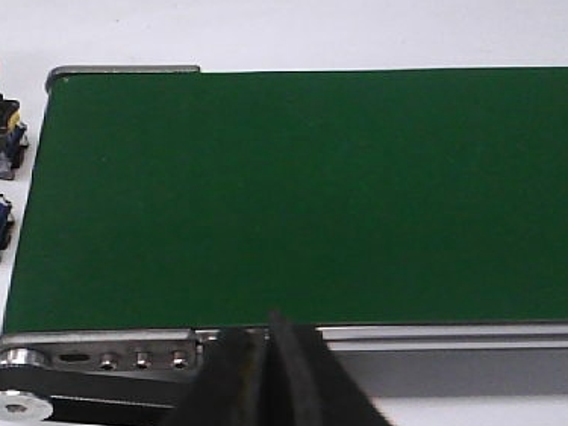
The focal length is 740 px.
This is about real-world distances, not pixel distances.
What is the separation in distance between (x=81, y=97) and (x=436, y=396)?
0.749ft

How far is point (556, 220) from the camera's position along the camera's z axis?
1.104 ft

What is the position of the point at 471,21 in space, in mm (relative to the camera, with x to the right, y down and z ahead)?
(132, -134, 526)

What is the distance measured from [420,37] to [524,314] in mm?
263

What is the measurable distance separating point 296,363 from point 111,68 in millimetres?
314

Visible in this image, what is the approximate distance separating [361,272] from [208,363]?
21.8 cm

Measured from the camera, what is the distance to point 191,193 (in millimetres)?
339

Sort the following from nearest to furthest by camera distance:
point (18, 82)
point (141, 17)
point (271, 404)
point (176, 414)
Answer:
point (176, 414) → point (271, 404) → point (18, 82) → point (141, 17)

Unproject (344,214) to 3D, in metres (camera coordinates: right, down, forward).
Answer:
(0.027, 0.001, 0.335)

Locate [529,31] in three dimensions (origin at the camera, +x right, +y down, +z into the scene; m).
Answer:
(0.170, -0.126, 0.522)

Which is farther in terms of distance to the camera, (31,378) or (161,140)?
(161,140)

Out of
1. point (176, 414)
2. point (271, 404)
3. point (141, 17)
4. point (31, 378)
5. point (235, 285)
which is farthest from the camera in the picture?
point (141, 17)

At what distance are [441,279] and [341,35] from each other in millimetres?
250

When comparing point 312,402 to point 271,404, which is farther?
point 271,404

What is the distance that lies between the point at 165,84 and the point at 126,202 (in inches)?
3.04

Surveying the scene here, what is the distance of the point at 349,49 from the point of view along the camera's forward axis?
50.6cm

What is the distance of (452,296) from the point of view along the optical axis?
311mm

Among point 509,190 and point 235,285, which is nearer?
point 235,285

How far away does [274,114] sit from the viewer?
1.217 ft

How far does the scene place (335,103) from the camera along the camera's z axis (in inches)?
14.83

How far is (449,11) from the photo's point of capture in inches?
20.94

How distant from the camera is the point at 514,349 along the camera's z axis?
1.056 feet

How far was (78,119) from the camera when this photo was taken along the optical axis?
36.4 centimetres
